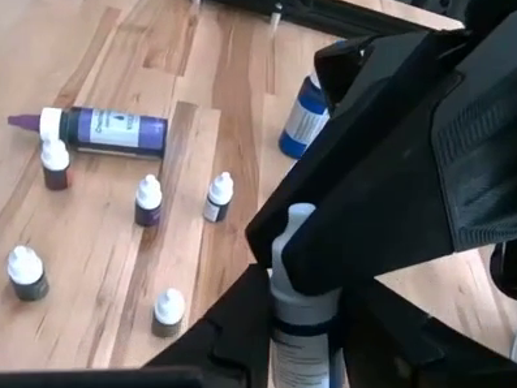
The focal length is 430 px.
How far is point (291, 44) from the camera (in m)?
0.554
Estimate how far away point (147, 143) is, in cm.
34.5
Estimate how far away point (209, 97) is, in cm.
44.1
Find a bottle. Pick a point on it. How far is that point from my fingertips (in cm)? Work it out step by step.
Where the fingertips would meet: at (309, 282), depth ≈ 10.9 cm
Bottle: at (104, 130), depth ≈ 33.5 cm
Ahead = object depth − fingertip depth = 33.5 − 10.9 = 22.6 cm
Right of the fingertips ≈ -14.0 cm
Down from the fingertips ≈ -8.1 cm
Straight-line distance = √(ahead² + right² + down²) = √(22.6² + (-14.0)² + (-8.1)²) = 27.8 cm
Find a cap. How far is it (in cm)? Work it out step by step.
Location: (26, 270)
Edges: (24, 246), (24, 284)
Size in the image = 284 − 246 = 38 px
Physical size ≈ 2.2 cm
Depth = focal length × physical size ÷ size in the image = 430 × 2.2 ÷ 38 = 24.9 cm
